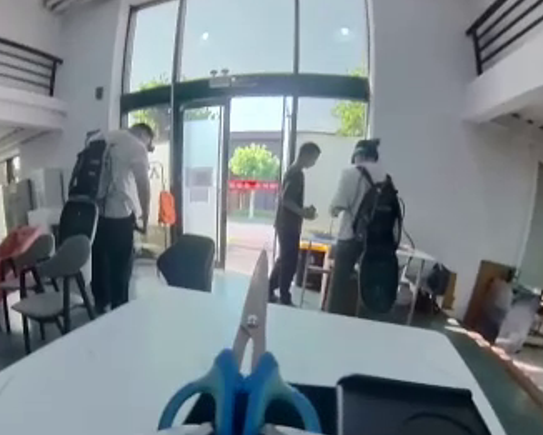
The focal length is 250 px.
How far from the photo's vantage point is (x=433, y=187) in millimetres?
3019

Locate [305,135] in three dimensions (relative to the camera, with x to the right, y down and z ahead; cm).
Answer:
(45.4, -109.2, 349.1)

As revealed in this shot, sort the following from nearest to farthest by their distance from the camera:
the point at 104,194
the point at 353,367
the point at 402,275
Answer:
the point at 353,367
the point at 104,194
the point at 402,275

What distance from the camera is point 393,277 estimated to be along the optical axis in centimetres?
177.2

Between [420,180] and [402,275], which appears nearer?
[402,275]

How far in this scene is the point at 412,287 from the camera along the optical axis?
7.522ft

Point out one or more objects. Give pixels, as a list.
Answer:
- container (413, 434)
- scissors (244, 372)

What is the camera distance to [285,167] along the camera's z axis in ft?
11.654

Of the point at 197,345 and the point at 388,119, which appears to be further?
the point at 388,119

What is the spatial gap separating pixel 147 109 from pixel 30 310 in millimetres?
3482

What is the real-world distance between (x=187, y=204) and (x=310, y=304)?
2.364 metres

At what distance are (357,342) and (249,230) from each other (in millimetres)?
3297

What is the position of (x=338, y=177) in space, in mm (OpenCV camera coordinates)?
(884, -544, 3442)

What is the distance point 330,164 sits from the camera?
3458 millimetres

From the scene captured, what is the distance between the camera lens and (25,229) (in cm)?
192.3

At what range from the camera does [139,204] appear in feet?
6.243

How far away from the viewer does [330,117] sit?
11.225 feet

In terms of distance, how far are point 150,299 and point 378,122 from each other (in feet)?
10.769
